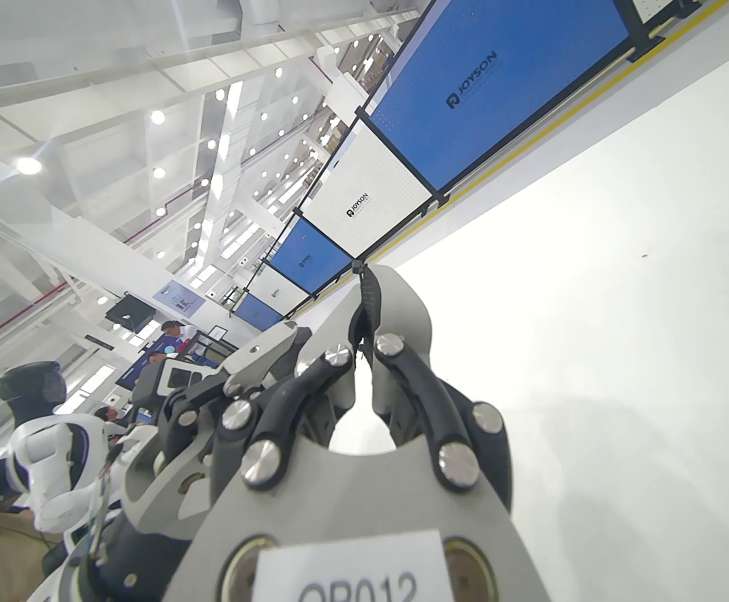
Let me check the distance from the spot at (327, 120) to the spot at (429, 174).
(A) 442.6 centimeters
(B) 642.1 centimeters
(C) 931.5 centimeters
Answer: B
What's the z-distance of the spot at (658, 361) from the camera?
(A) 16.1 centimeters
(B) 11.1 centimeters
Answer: A
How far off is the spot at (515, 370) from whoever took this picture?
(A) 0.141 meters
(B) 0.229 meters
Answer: B
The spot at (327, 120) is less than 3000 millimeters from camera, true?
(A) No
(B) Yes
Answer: A
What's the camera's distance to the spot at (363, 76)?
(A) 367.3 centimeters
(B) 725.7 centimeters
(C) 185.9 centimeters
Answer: B
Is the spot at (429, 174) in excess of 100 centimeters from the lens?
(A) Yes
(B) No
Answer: A
